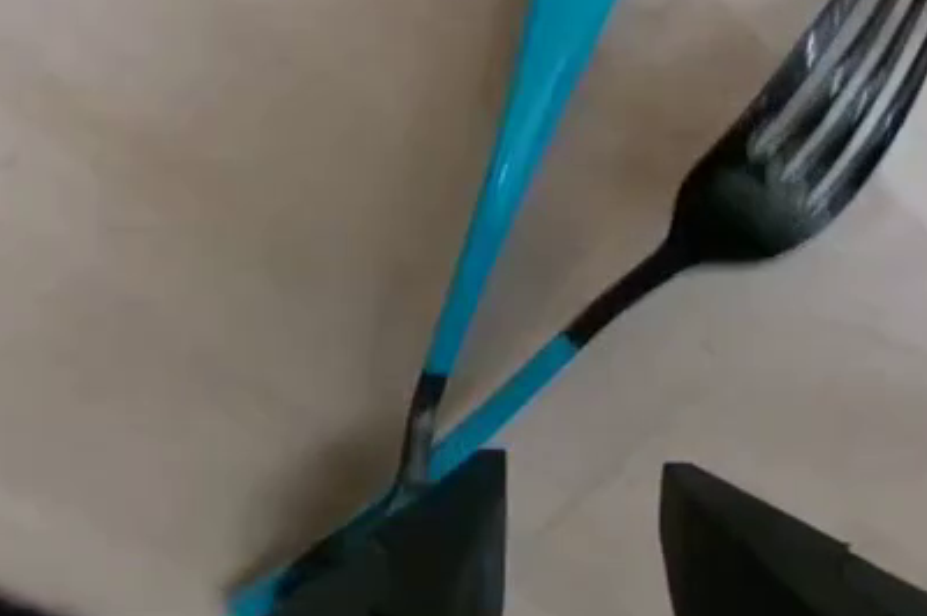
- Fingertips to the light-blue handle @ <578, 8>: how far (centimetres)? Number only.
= 6.3
